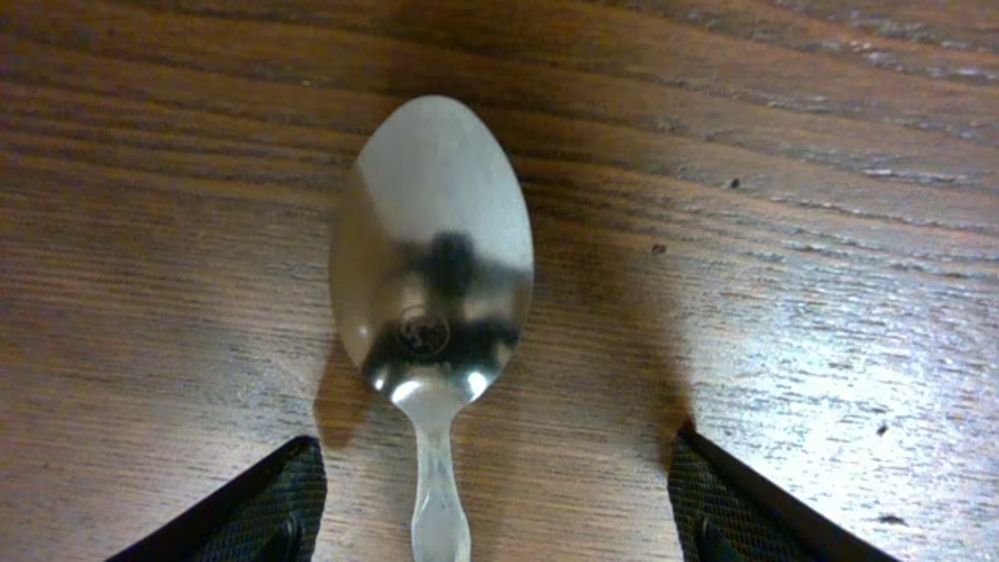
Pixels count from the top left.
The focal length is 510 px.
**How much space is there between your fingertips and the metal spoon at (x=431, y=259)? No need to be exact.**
2 in.

